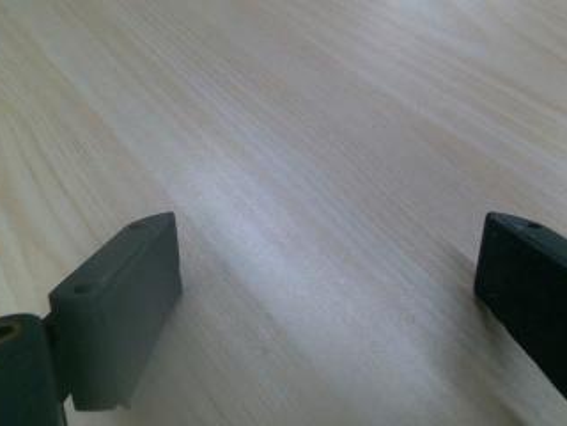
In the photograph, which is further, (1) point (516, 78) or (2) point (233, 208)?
(1) point (516, 78)

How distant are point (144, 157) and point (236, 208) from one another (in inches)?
1.45

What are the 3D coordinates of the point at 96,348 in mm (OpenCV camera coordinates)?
(-30, 21, 61)

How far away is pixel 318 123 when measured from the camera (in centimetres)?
13.0

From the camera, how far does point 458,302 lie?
10.0 cm

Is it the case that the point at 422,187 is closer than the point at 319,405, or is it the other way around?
the point at 319,405

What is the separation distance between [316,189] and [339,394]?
57 mm

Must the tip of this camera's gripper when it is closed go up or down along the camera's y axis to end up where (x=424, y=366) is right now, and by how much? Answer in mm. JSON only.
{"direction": "down", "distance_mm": 31}

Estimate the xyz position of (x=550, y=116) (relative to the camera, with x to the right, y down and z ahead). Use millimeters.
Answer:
(92, -33, 129)

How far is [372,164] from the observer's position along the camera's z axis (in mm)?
122

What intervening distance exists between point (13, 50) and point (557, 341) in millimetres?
196

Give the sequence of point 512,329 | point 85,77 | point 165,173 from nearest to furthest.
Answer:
point 512,329
point 165,173
point 85,77

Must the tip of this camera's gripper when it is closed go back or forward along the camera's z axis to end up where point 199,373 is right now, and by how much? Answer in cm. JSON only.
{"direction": "back", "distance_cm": 1.8}

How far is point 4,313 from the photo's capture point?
10.3cm

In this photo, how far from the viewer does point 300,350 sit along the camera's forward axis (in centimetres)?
9.6

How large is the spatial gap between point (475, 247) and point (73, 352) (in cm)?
9.9

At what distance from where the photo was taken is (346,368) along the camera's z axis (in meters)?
0.093

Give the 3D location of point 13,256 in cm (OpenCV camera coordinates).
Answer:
(-7.7, 1.2, 11.0)

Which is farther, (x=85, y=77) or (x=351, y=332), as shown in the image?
(x=85, y=77)

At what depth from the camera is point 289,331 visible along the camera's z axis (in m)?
0.098

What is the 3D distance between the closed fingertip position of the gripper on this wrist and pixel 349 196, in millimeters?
15

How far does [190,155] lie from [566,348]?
108mm

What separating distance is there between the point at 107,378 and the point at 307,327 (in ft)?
0.162

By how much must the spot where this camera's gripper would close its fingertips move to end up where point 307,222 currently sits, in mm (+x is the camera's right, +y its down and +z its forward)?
(-5, -4, 0)

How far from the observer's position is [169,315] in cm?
10.2

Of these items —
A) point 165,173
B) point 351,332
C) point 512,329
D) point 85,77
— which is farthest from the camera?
point 85,77

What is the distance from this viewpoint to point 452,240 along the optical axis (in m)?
0.108
